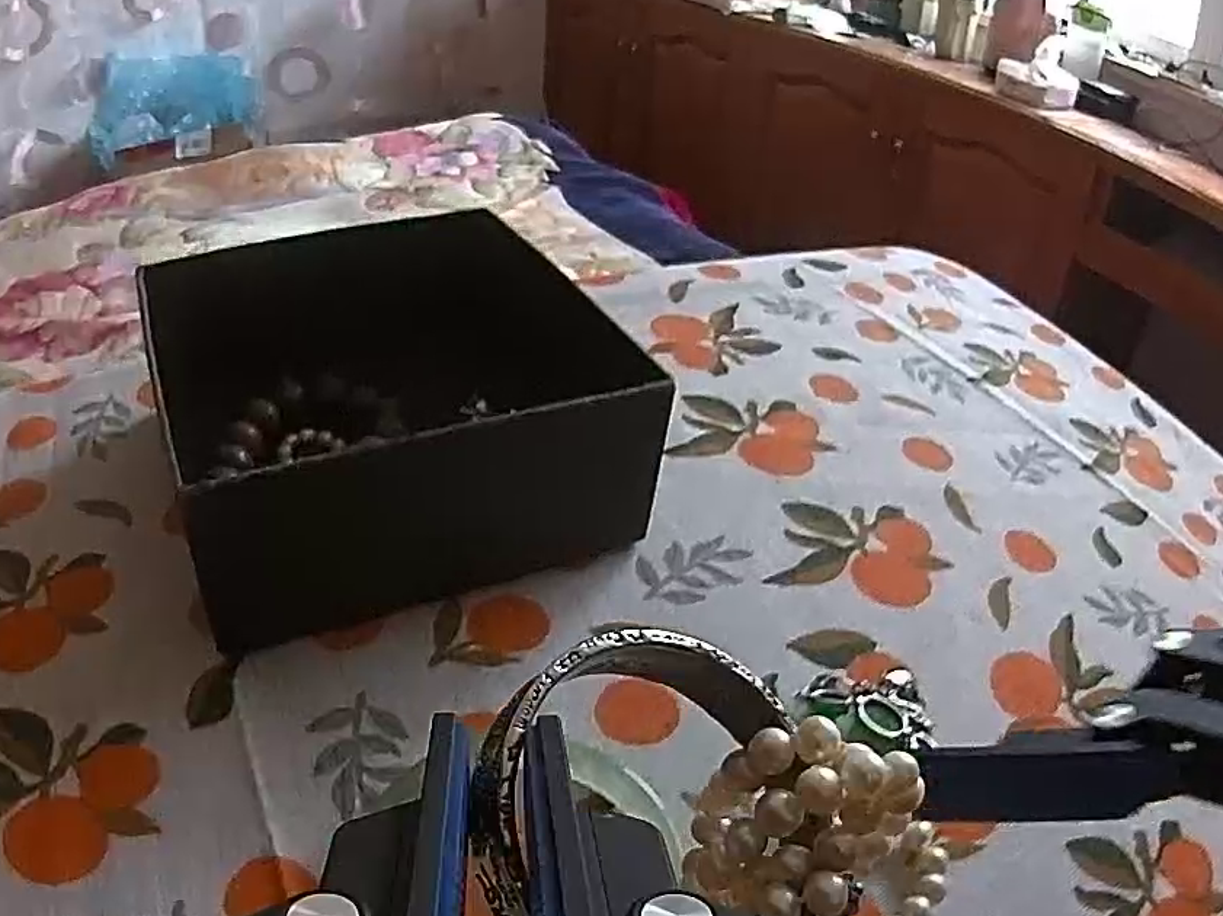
**Question:** From this photo, how wide is the black box @ x=442, y=535?
**Answer:** 14.3 cm

**Question:** What's the camera's distance to the black box @ x=442, y=535?
**Answer:** 22.6 cm

